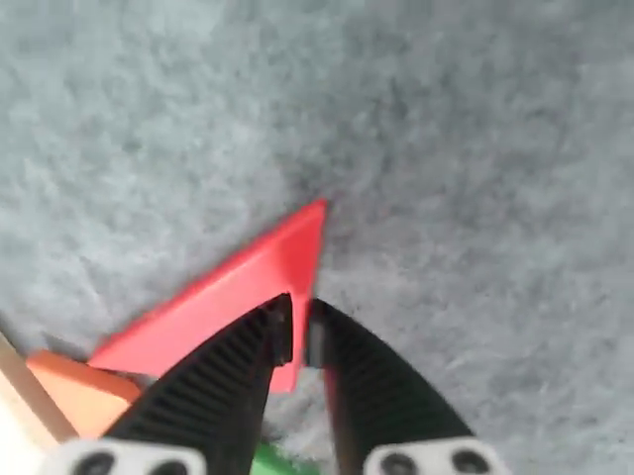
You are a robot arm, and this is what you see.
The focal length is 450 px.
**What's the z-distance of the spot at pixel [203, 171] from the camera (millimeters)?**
122 millimeters.

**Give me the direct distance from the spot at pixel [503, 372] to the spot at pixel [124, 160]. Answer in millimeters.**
134 millimeters.

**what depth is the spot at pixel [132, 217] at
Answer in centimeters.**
13.0 centimeters.

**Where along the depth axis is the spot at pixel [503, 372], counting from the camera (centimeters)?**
14.8 centimeters.

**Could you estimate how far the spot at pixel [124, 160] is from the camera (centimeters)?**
12.2 centimeters.

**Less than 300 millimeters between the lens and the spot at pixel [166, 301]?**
Yes.

